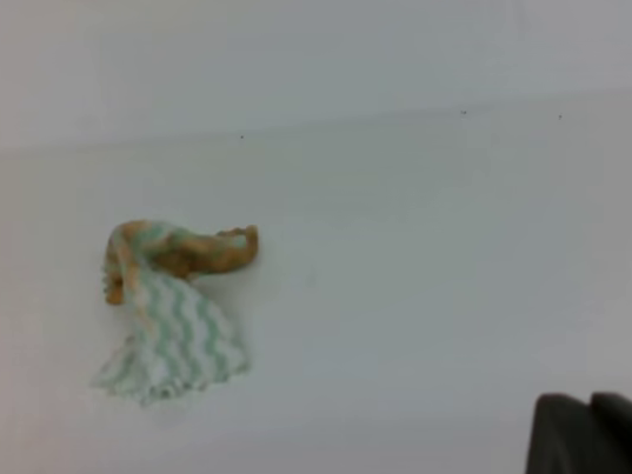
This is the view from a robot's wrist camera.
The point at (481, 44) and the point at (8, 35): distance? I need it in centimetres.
roughly 37.9cm
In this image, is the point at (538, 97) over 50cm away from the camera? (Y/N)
Y
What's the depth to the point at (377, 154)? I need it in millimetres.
roughly 571mm
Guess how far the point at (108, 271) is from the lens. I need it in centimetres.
roughly 44.3cm
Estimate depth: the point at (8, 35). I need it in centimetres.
roughly 57.5cm
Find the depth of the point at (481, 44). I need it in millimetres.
roughly 589mm
